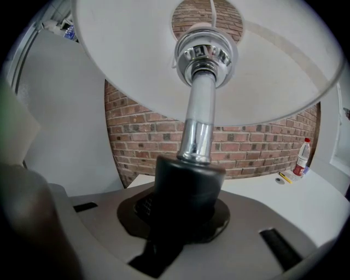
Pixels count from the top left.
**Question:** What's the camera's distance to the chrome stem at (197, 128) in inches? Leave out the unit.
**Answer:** 2.0

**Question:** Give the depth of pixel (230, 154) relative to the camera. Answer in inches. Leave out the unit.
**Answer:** 16.9

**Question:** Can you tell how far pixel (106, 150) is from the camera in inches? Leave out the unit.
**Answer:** 17.8

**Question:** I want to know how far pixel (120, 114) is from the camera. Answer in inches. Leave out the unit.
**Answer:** 18.9

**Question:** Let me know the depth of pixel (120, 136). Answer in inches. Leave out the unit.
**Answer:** 20.6

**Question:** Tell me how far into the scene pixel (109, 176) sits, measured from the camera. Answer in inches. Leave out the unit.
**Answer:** 17.9

